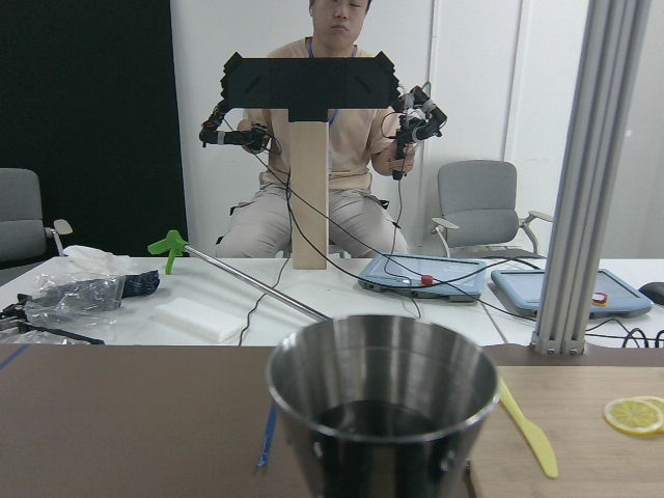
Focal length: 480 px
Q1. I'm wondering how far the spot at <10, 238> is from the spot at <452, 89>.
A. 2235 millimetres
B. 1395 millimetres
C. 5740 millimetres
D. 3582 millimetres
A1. A

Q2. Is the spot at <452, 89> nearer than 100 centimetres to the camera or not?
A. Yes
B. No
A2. B

